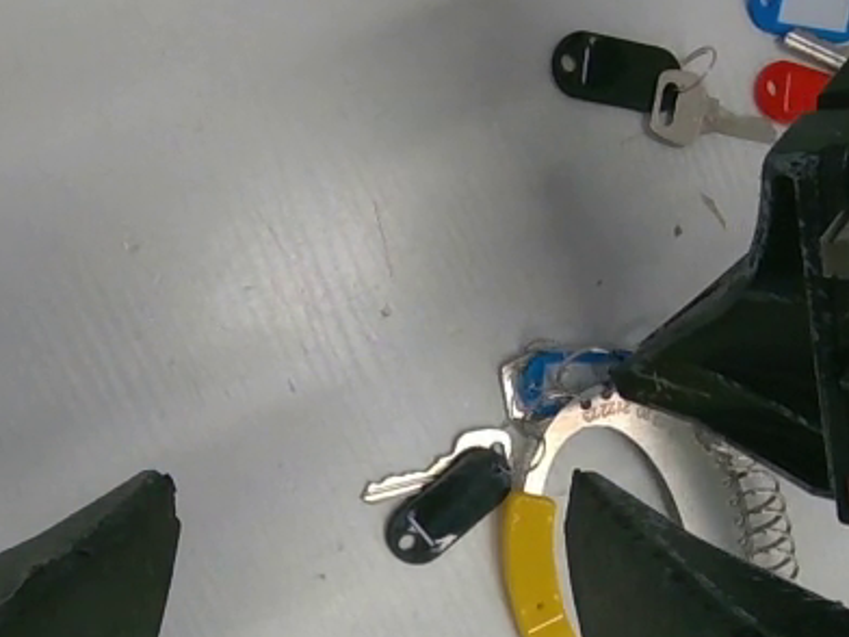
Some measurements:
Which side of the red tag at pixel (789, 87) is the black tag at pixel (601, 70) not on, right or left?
right

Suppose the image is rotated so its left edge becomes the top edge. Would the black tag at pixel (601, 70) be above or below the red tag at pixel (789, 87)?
above

